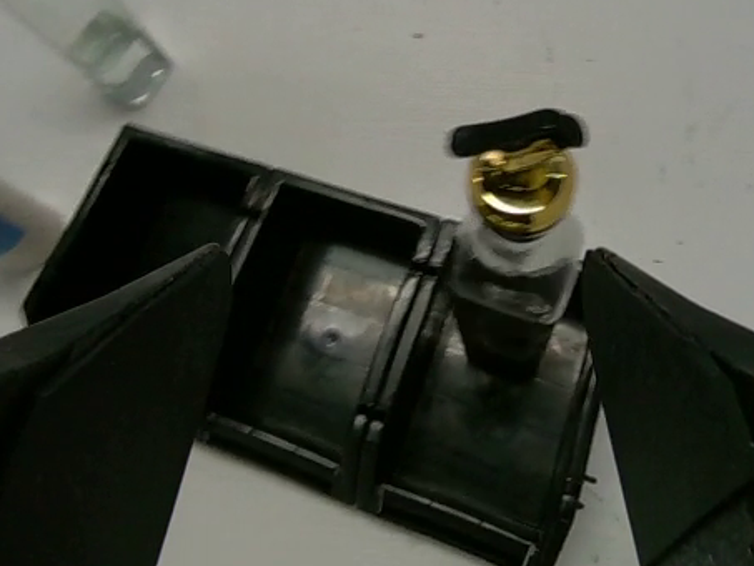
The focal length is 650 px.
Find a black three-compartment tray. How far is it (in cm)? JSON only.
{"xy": [345, 390], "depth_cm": 45.1}
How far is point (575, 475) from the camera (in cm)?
34.3
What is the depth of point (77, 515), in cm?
8.6
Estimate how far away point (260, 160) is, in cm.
52.9
